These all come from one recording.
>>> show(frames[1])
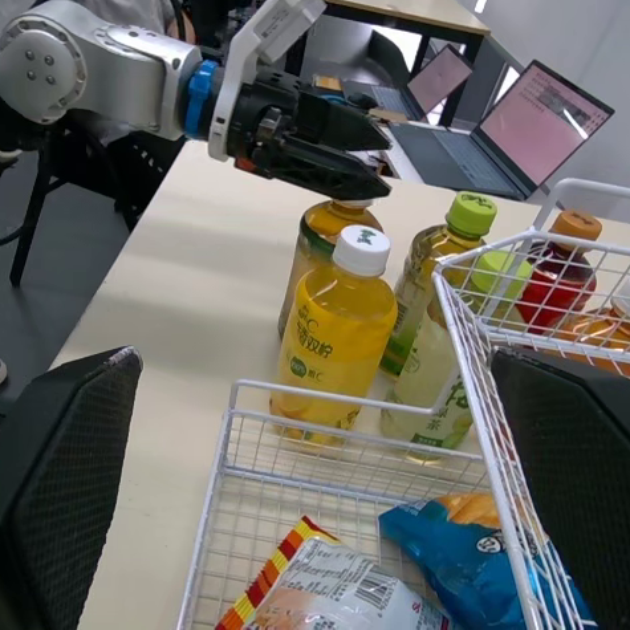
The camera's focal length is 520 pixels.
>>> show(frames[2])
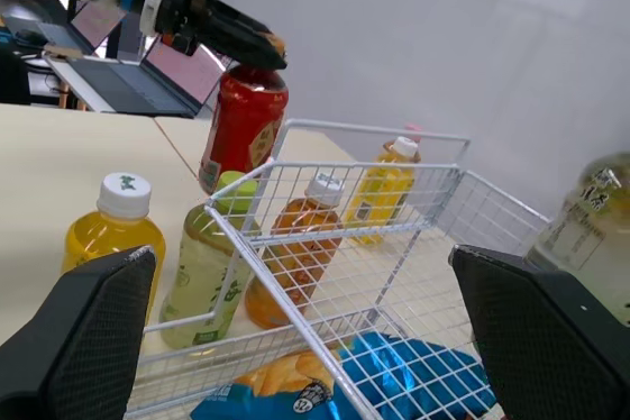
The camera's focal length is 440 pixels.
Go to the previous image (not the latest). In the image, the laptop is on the right.
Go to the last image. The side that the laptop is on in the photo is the left.
